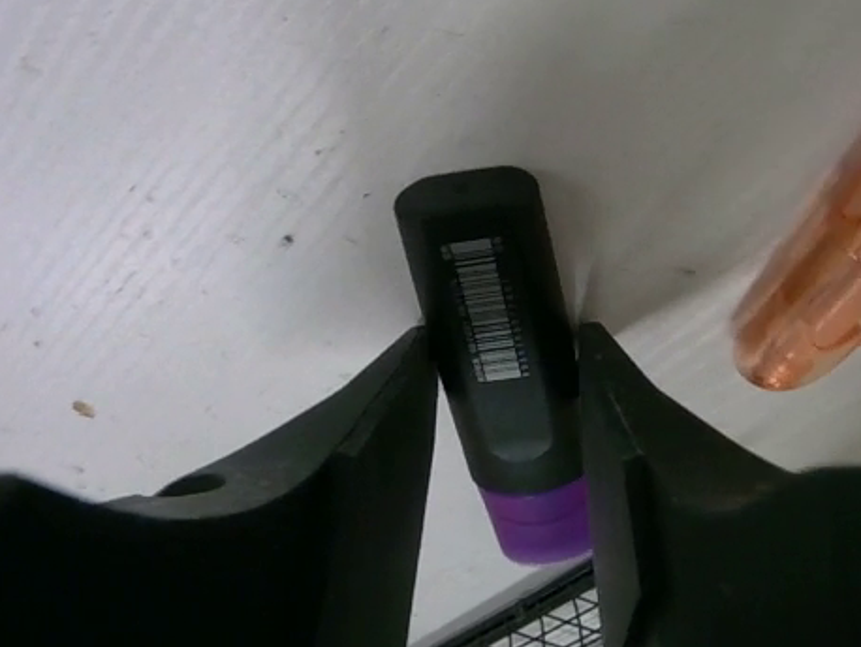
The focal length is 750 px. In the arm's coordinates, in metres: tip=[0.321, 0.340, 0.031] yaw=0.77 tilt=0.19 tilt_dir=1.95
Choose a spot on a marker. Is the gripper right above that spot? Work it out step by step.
Marker: pixel (493, 307)
Where the gripper would land: (507, 341)
Gap right in the image ≈ -0.002 m
Gap up in the image ≈ 0.018 m
Image right, in the arm's axes = (cos(yaw), sin(yaw)) = (cos(0.77), sin(0.77)) = (0.718, 0.696)
Image up, in the arm's axes = (-sin(yaw), cos(yaw)) = (-0.696, 0.718)
Move = gap right × image right + gap up × image up = -0.002 × (0.718, 0.696) + 0.018 × (-0.696, 0.718) = (-0.014, 0.012) m
New position = tip + move = (0.321, 0.340) + (-0.014, 0.012) = (0.307, 0.352) m
Distance to move = √((-0.014)² + 0.012²) = 0.018 m
Lined up (within 0.02 m)? 0.018 < 0.02, so yes
